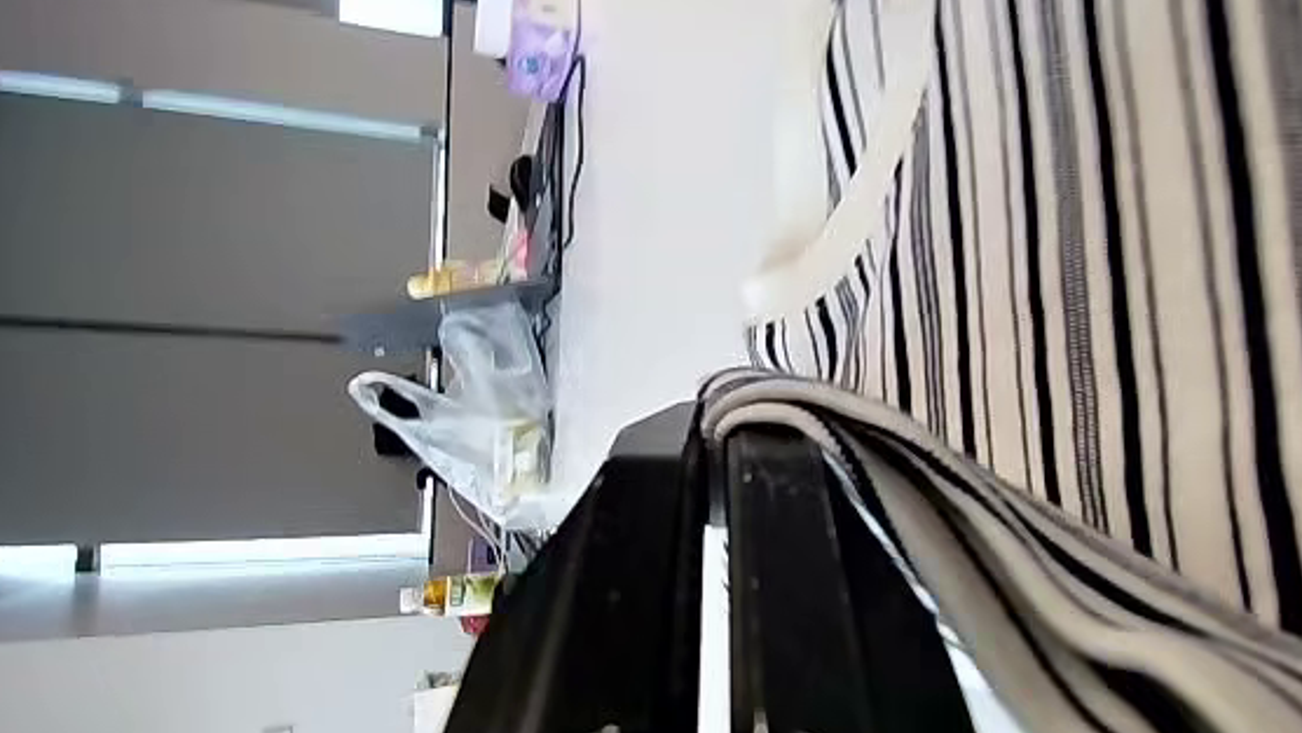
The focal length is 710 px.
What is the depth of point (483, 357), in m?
0.81
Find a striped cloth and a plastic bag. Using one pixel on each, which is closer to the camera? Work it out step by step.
Striped cloth: at (1162, 270), depth ~ 10.8 cm
Plastic bag: at (481, 432), depth ~ 77.2 cm
Compare the depths: 10.8 < 77.2
Closer to the camera: striped cloth
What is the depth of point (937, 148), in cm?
15.6
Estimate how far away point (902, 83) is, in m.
0.17
